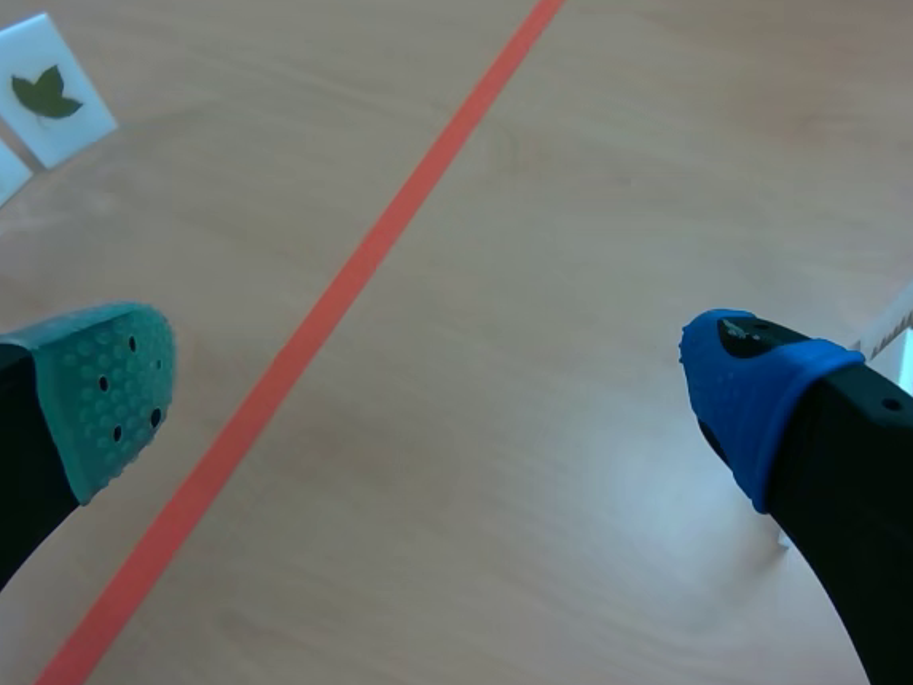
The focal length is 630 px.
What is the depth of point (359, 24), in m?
0.54
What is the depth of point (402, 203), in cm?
42.5
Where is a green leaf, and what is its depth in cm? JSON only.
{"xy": [43, 97], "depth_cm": 42.0}
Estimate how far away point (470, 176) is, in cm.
43.5
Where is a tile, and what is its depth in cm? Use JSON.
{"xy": [26, 72], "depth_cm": 40.3}
